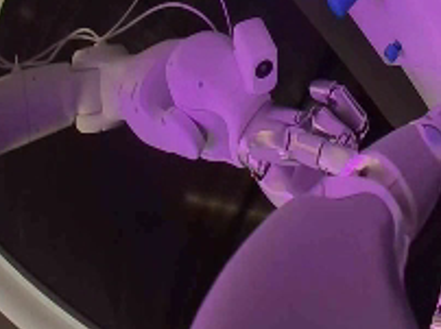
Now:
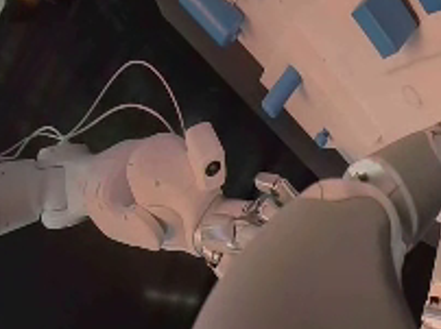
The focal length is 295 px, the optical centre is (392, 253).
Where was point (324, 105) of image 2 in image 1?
[403, 10]
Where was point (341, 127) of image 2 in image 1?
[420, 40]
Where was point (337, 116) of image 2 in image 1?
[418, 26]
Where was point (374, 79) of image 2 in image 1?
out of view
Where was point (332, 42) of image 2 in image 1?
out of view
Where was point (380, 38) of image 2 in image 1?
out of view
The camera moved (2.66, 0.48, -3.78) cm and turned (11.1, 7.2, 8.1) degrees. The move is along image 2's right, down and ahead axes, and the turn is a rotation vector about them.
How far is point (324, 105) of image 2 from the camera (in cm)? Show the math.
In image 1: (403, 10)
Lens distortion: too large to triangulate
Estimated depth ≈ 24.5 cm
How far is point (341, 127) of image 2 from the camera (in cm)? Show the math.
In image 1: (420, 40)
Lens distortion: too large to triangulate
Estimated depth ≈ 26.2 cm
